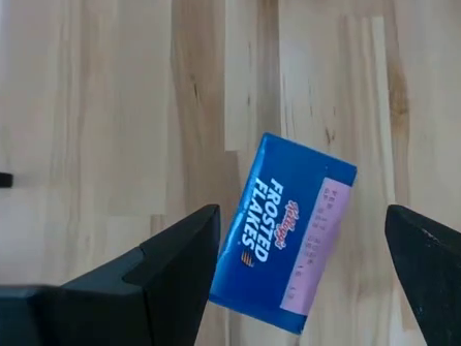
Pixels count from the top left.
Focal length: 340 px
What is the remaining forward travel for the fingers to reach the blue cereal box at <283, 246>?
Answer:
0.7 inches
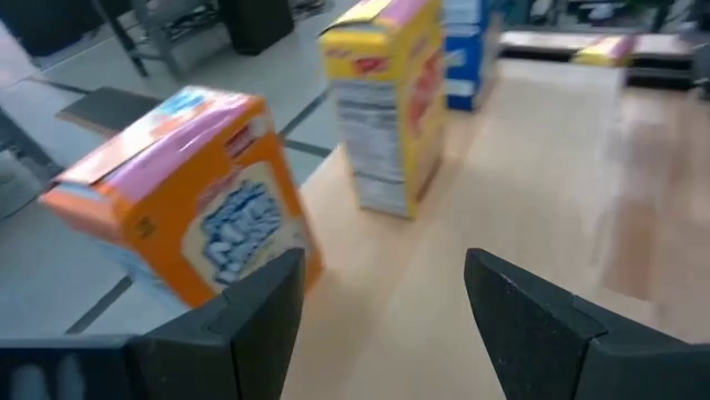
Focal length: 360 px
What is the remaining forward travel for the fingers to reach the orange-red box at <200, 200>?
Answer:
0.9 inches
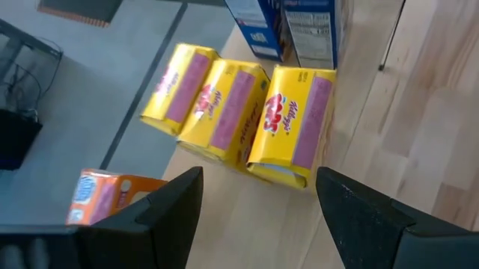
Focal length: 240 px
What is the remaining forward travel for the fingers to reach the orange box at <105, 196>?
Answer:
2.4 inches
